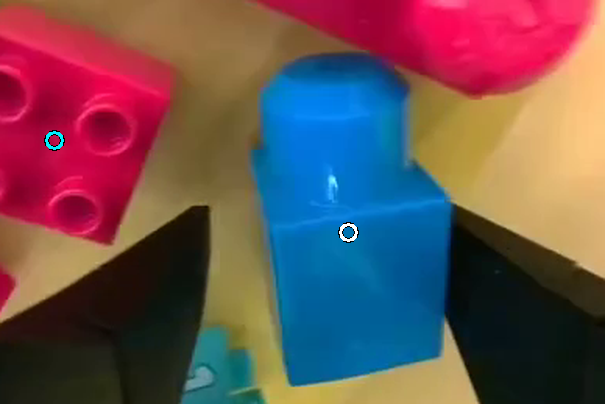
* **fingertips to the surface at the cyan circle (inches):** 2.2
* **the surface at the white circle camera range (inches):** 3.1
